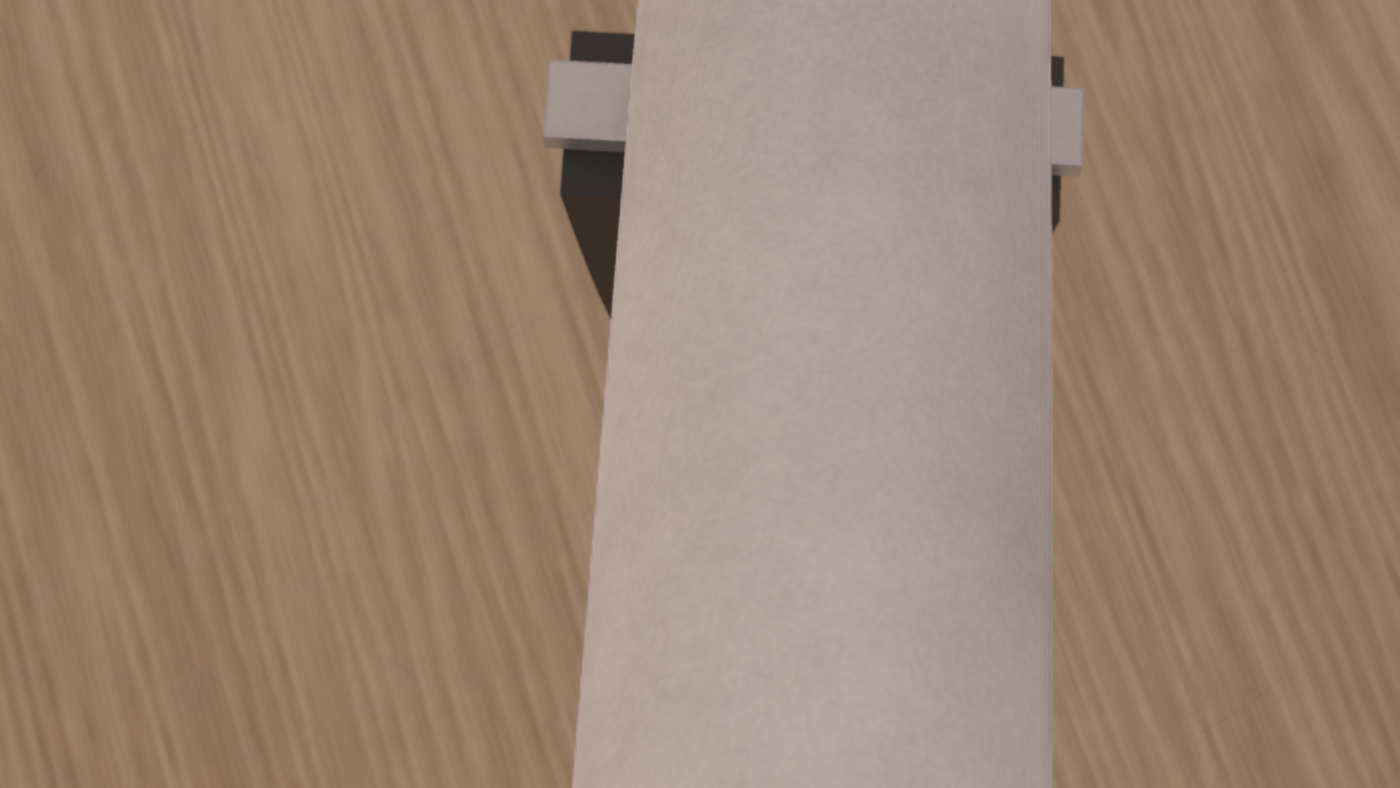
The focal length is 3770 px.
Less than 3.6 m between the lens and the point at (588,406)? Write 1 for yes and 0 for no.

1

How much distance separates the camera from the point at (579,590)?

1.87 m

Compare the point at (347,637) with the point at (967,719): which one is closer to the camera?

the point at (967,719)

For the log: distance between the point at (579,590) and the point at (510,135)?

0.25 m

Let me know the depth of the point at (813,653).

0.35 m

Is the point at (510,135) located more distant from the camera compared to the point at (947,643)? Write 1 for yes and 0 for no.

1

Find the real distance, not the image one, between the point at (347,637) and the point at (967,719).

1.53 m

